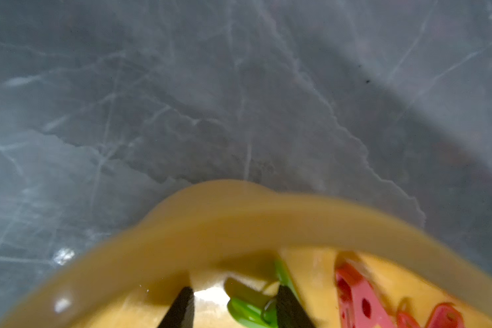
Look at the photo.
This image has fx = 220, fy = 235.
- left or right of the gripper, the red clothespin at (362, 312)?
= right
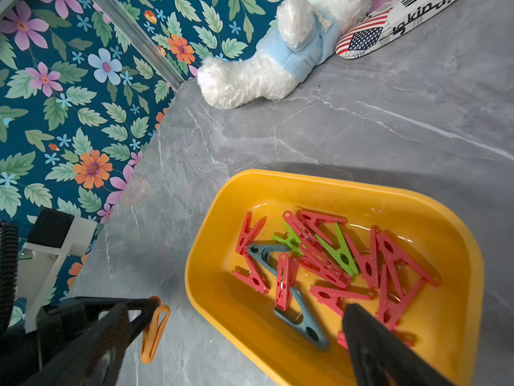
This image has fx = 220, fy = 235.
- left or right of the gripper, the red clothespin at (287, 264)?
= right
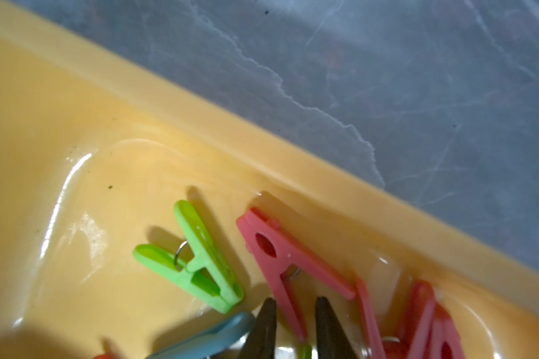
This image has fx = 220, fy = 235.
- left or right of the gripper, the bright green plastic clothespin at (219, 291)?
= left
